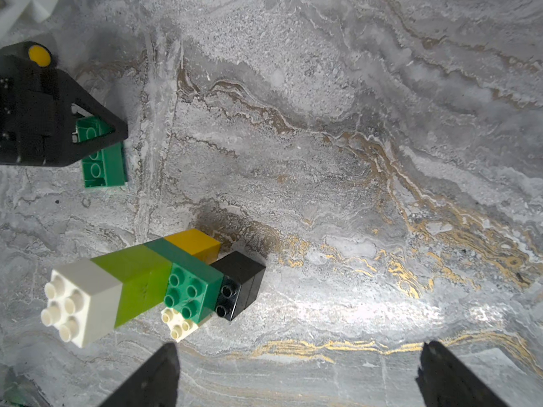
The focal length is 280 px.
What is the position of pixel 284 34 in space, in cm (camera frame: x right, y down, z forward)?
(1.1, -12.2, 21.7)

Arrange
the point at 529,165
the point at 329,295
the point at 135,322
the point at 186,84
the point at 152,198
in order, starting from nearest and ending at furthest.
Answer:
the point at 529,165 → the point at 329,295 → the point at 186,84 → the point at 152,198 → the point at 135,322

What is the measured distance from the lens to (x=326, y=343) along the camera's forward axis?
22.7 cm

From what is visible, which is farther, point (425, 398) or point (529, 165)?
point (529, 165)

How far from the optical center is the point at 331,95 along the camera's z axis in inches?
8.10

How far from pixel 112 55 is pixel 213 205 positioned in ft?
0.582

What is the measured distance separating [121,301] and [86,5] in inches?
11.47

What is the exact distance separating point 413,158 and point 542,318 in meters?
0.124

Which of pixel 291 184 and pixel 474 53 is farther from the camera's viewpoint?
pixel 291 184

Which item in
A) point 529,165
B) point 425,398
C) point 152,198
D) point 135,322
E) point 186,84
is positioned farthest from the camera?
point 135,322

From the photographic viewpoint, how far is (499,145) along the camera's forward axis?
16.1 cm

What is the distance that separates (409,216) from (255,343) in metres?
0.170

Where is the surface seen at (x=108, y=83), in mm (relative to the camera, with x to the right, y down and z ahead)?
(-162, -114, 305)

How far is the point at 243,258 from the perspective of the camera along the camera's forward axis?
24.5 centimetres

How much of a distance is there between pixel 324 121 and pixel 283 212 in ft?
0.248

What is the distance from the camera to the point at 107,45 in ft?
0.987

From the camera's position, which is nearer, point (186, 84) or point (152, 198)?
point (186, 84)

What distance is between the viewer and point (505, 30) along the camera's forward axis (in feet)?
0.505

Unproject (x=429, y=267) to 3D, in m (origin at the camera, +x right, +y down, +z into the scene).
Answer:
(0.111, 0.042, 0.187)

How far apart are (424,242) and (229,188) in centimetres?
16.2

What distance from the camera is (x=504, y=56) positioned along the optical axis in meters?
0.155

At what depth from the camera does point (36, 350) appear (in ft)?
1.339

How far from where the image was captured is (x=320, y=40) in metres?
0.205
